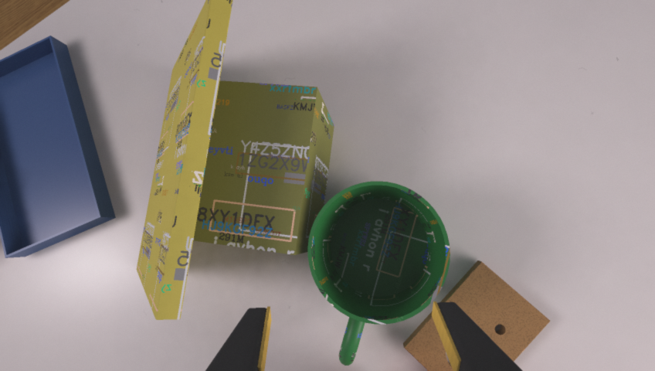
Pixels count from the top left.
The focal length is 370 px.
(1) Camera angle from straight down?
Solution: 11 degrees
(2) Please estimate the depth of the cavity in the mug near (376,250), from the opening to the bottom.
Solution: 2.8 inches
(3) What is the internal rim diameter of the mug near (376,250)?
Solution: 3.0 inches
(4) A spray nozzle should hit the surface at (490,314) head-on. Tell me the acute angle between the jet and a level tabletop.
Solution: 90 degrees
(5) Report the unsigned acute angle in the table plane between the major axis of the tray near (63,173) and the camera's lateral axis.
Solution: 68 degrees
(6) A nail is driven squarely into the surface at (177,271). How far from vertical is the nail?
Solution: 39 degrees
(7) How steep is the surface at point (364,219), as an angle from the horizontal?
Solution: 0 degrees
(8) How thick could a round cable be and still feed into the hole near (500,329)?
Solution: 0.3 inches
